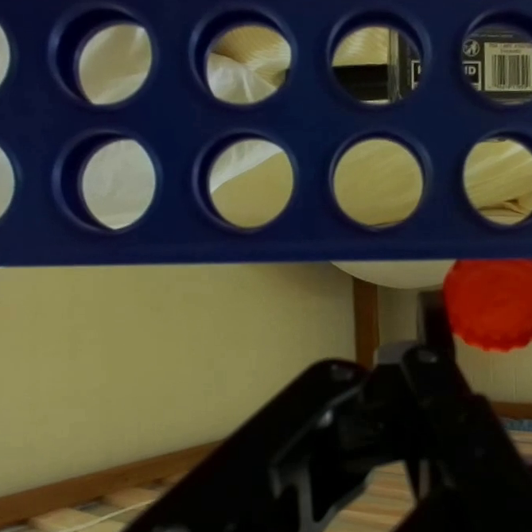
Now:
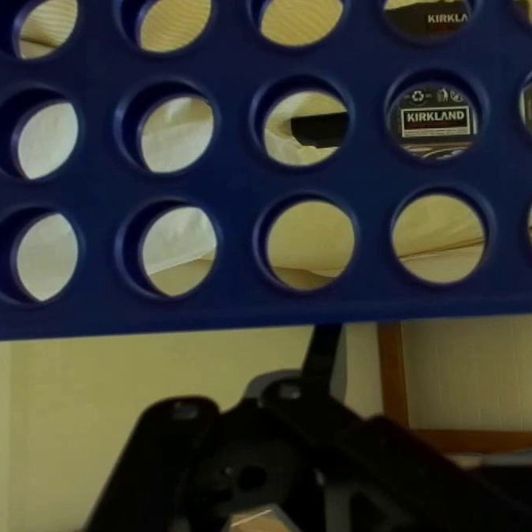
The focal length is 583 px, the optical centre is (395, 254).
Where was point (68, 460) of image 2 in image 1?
[37, 414]
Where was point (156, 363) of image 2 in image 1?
[129, 320]
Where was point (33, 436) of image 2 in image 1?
[0, 388]
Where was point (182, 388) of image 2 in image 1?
[155, 346]
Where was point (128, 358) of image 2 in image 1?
[100, 313]
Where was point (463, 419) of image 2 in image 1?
hidden
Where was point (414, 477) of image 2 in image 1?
on the gripper
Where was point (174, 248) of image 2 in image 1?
hidden
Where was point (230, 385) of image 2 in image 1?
[204, 345]
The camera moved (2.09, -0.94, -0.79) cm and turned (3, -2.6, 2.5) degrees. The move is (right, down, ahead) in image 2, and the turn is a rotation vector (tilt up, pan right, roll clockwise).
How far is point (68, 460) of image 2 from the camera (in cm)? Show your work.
Match in image 1: (37, 414)
Lens distortion: small
With the camera's turn undone = (37, 414) rotated by (-3, 2.6, -2.5) degrees = (75, 458)
Shift in x = 75 - 68 = 7 px, too small to triangulate
Depth by eye ≈ 131.0 cm
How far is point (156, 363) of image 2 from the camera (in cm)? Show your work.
Match in image 1: (129, 320)
Lens distortion: small
With the camera's turn undone = (129, 320) rotated by (-3, 2.6, -2.5) degrees = (162, 360)
Shift in x = 162 - 156 = 6 px, too small to triangulate
Depth by eye ≈ 151.9 cm
